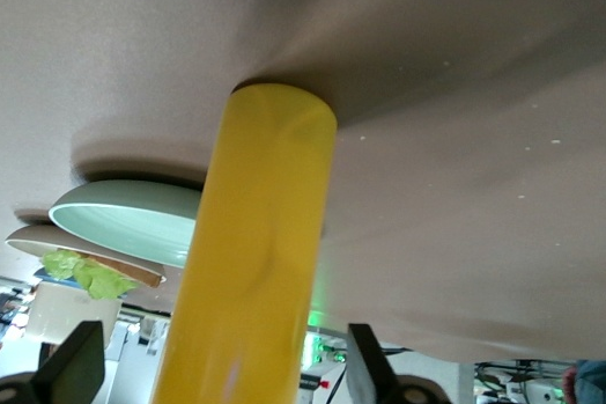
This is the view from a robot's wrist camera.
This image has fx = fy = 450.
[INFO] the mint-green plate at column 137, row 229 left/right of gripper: left
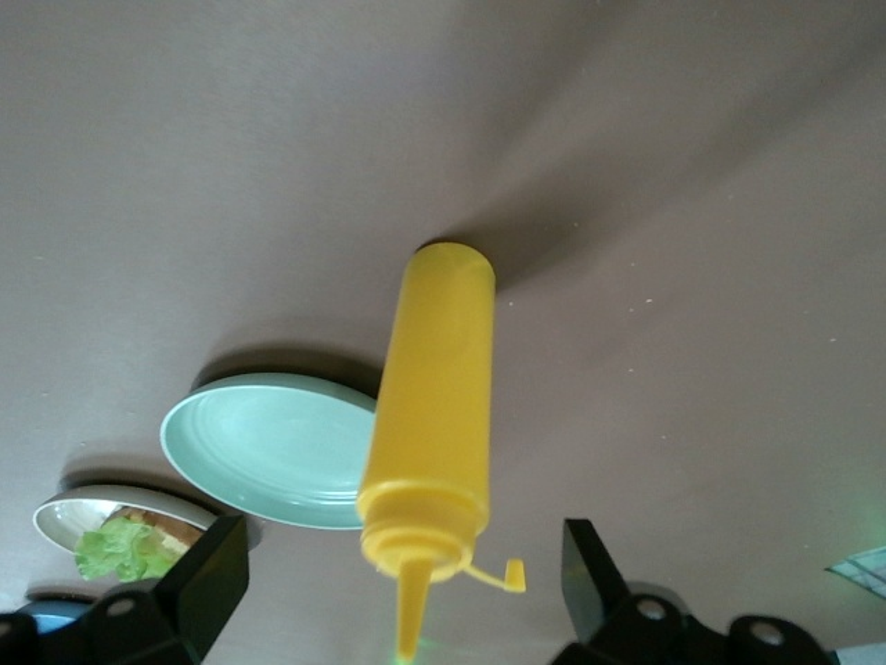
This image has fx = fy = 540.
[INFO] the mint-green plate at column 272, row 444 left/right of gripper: left
